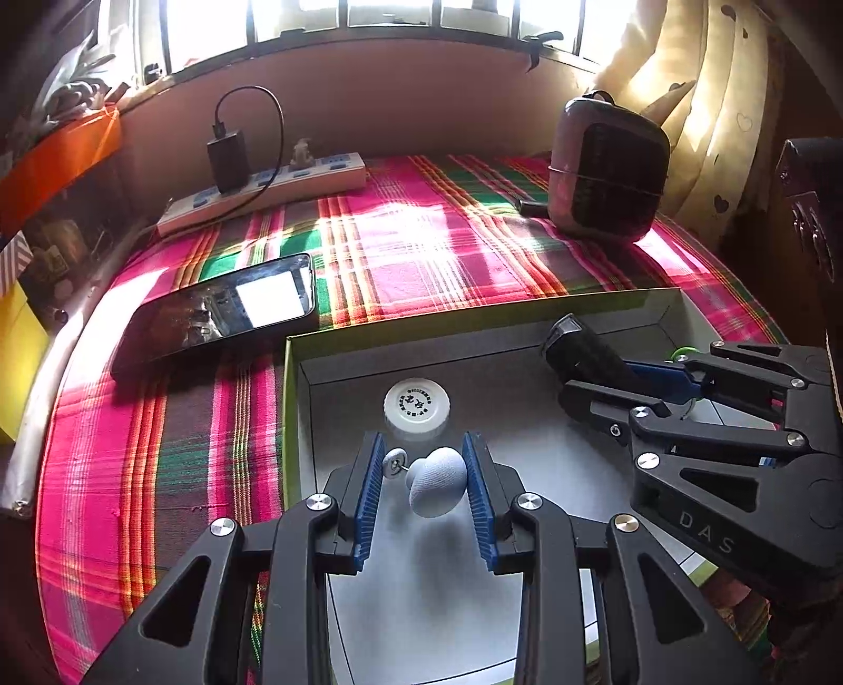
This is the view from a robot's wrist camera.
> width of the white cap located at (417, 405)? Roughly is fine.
3 centimetres
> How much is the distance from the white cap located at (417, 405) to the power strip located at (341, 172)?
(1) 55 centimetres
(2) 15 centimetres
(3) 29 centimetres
(3) 29 centimetres
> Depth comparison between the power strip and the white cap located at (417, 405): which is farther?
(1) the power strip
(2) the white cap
(1) the power strip
